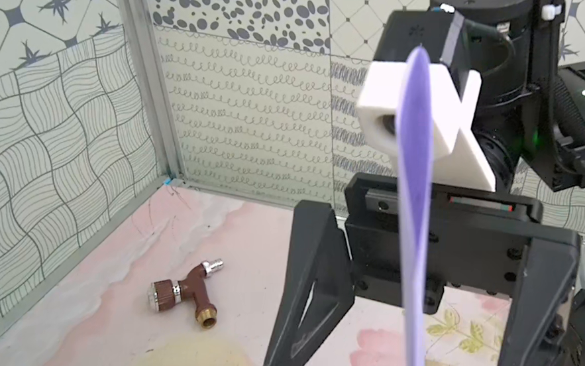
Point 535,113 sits 25.6 cm from the camera.
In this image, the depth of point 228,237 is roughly 80.8 cm.
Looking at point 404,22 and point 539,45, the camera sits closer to point 404,22.
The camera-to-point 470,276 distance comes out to 20.9 cm.
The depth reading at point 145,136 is 94.4 cm.
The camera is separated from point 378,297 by 25.0 cm.
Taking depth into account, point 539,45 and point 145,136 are 81.7 cm apart.
